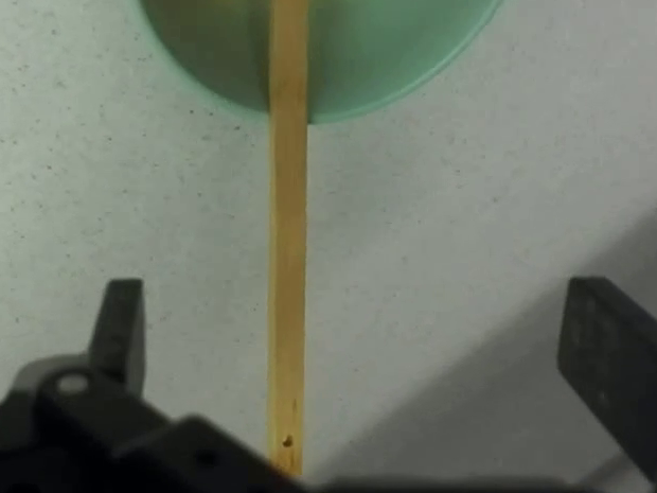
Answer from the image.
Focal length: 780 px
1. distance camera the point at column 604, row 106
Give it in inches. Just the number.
20.2
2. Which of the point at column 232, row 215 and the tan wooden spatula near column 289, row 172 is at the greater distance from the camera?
point at column 232, row 215
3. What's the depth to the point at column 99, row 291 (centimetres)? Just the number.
46.0
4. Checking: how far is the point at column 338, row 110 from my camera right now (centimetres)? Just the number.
33.5
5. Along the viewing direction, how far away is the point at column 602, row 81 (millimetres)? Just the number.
503
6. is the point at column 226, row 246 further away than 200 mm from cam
Yes.
